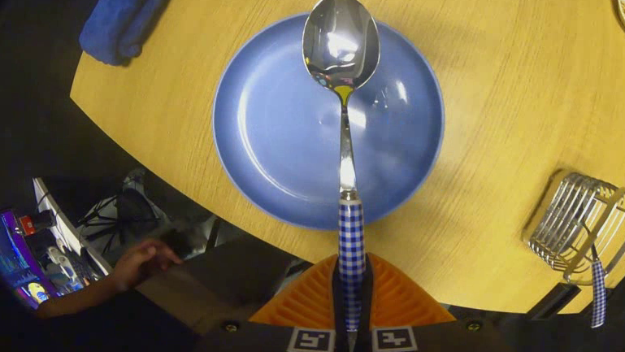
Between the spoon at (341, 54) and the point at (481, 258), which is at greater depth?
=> the point at (481, 258)
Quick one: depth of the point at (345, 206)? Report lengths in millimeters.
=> I'd say 124 millimeters.
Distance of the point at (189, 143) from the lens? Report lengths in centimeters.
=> I'd estimate 27.5 centimeters.
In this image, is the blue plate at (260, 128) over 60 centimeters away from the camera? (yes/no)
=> No
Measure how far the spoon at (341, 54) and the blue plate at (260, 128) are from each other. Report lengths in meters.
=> Looks like 0.125 meters.
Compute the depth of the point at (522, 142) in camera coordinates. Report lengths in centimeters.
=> I'd estimate 18.1 centimeters.
